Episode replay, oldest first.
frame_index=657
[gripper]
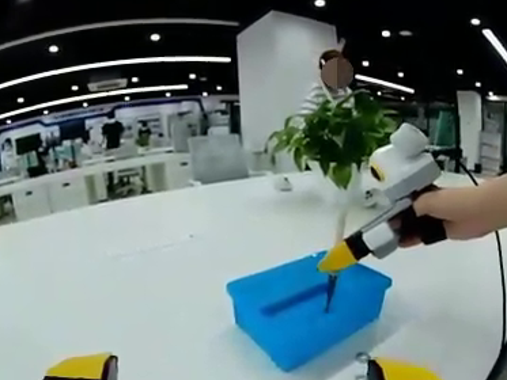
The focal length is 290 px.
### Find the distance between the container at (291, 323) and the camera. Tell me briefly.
Around 31.5 centimeters.

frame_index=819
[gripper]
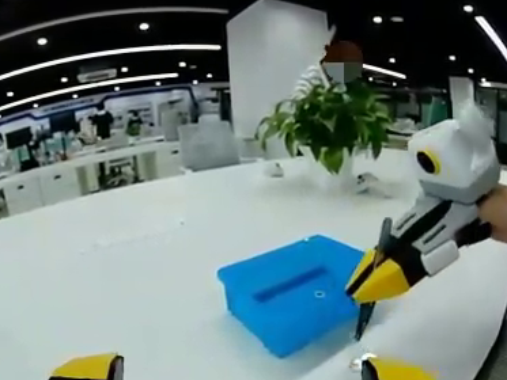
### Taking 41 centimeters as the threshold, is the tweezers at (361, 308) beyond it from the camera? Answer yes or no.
No

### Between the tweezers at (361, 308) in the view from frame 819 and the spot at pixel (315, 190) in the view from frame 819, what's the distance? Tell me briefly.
approx 61.7 centimeters

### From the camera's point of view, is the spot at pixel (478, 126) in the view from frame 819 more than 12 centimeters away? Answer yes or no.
Yes

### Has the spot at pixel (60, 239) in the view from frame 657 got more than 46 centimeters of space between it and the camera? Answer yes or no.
Yes

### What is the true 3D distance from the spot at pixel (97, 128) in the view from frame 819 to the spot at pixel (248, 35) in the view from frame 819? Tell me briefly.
Just about 320.5 centimeters.

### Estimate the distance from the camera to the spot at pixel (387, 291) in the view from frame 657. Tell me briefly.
37.0 centimeters from the camera.

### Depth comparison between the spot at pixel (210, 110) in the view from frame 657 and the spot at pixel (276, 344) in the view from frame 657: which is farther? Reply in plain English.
The spot at pixel (210, 110) in the view from frame 657, by depth.

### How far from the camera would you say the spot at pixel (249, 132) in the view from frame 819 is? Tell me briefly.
359.1 centimeters or so.

